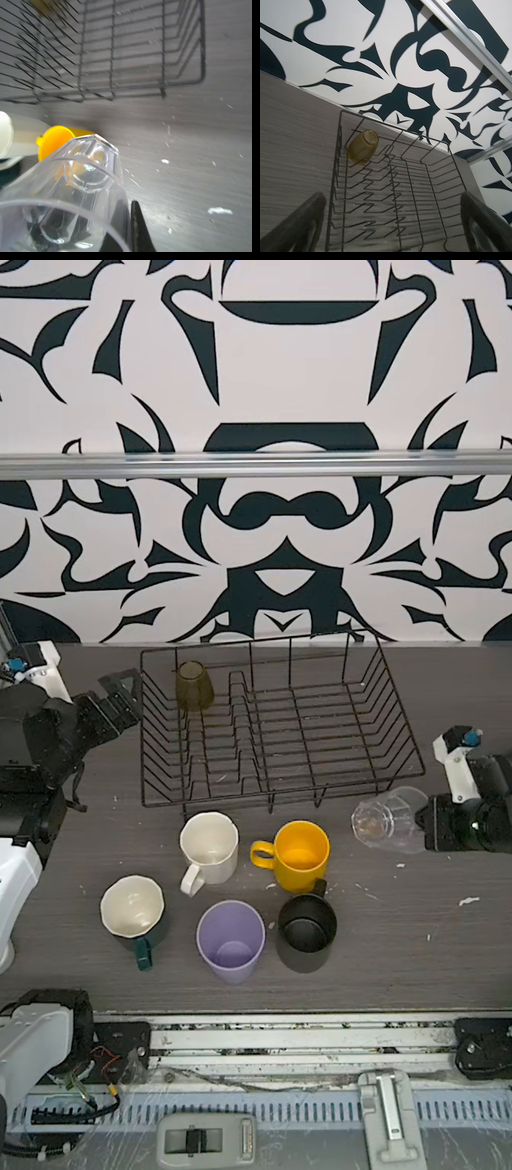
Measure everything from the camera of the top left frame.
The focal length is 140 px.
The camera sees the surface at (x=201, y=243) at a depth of 9.3 in.
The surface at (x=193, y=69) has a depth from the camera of 10.8 in.
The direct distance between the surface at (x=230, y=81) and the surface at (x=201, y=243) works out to 10.5 in.
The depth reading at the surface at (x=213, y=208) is 9.3 in.
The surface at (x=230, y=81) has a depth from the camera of 9.9 in.
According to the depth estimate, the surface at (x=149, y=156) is 11.1 in from the camera.
